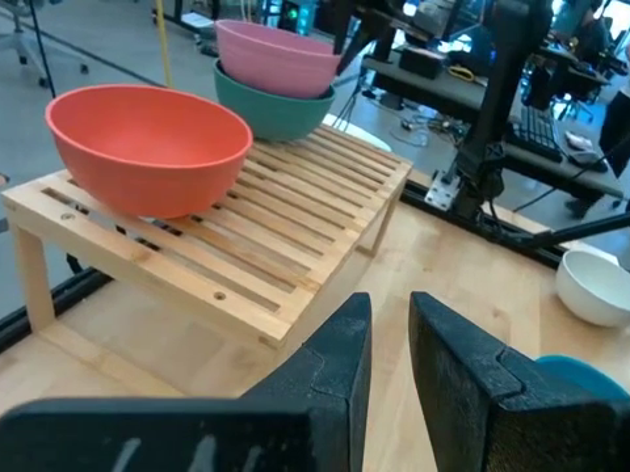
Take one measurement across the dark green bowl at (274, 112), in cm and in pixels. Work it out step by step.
True span: about 12.4 cm
Opposite edges: (217, 94), (322, 119)
Span in the image = sqrt((322 - 217)^2 + (119 - 94)^2) = 108 px
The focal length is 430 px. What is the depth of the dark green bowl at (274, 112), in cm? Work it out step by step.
Distance from the camera = focal length * true span / span in the image = 430 * 12.4 / 108 = 49.4 cm
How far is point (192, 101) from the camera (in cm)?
39.7
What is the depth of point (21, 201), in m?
0.33
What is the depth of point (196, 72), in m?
3.53
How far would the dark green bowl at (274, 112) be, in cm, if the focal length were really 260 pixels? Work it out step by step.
Distance from the camera = focal length * true span / span in the image = 260 * 12.4 / 108 = 29.9 cm
